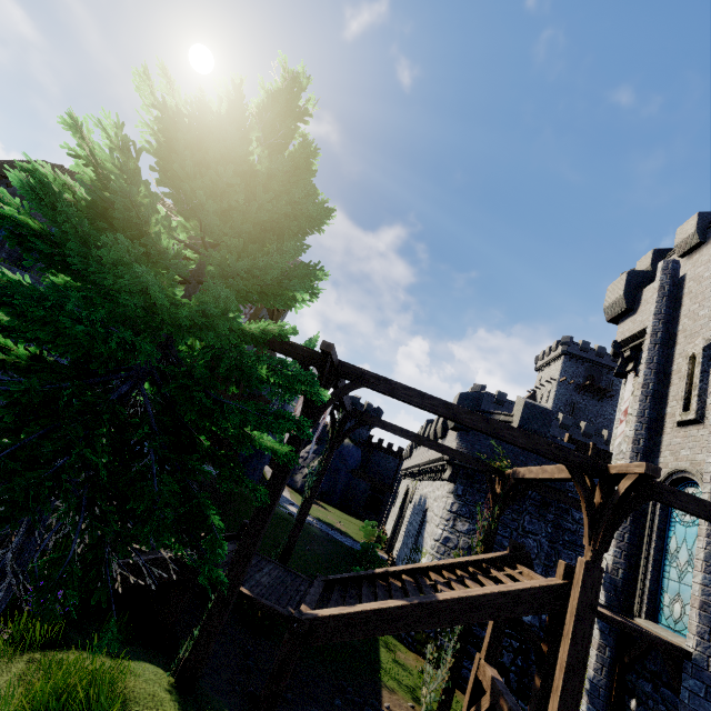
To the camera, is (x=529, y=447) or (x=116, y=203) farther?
(x=529, y=447)

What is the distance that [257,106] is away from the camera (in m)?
5.77

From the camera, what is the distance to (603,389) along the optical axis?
54688 millimetres

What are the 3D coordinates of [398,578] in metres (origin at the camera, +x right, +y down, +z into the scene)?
(1.24, 6.45, 10.29)

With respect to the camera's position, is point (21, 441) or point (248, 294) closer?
point (21, 441)

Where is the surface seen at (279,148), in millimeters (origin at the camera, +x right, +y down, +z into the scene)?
(-1281, -3488, 5984)

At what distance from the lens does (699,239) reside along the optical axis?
17.2m

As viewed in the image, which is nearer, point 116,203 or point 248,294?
point 116,203

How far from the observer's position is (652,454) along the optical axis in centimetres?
1102

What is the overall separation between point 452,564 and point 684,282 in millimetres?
12548

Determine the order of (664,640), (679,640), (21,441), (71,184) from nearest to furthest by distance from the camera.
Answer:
(21,441)
(71,184)
(664,640)
(679,640)

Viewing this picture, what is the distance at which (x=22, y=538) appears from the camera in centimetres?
461

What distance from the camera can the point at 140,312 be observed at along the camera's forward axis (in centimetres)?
375

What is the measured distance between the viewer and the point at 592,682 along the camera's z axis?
30.8 feet

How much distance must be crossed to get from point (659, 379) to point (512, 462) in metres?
6.38

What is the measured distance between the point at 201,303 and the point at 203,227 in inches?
71.3

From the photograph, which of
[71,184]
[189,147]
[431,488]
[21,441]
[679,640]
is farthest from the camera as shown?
[431,488]

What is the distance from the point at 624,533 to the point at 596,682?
3866 mm

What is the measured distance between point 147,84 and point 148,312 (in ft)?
10.1

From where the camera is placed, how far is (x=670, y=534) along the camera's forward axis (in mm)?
9617

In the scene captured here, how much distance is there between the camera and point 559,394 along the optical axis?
2222 inches

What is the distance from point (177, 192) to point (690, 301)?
15.4m

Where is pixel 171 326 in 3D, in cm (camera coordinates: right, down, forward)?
(-216, -35, 418)
